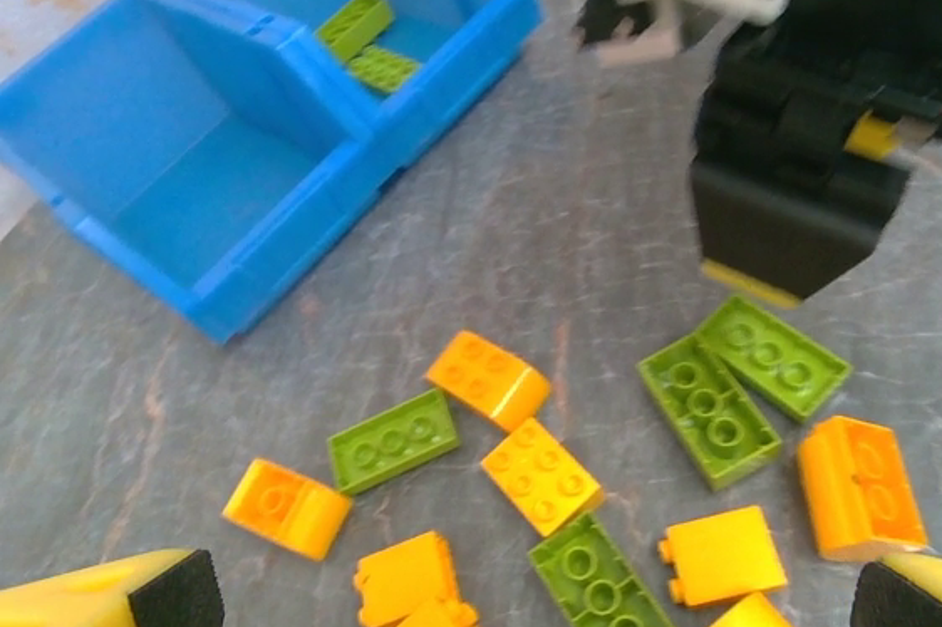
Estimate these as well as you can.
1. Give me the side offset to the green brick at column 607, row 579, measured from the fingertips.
right by 29 mm
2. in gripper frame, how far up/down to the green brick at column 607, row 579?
down by 134 mm
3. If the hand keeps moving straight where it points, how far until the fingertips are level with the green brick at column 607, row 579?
131 mm
